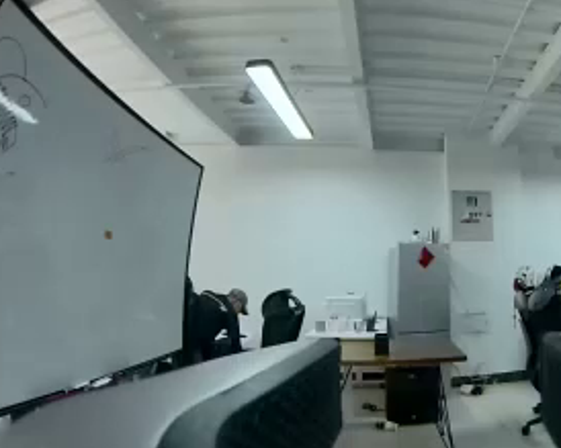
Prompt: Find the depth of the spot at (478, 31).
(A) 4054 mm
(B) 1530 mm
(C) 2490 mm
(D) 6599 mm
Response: B

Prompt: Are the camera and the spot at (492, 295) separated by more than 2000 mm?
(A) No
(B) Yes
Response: B

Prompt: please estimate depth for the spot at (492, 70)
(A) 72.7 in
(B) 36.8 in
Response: A

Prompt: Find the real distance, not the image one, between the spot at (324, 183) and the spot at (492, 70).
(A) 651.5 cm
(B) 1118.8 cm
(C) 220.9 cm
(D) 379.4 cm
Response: C

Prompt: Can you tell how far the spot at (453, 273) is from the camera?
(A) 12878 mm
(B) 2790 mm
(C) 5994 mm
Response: B

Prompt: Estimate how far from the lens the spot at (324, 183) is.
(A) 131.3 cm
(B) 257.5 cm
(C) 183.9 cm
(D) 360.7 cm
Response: D

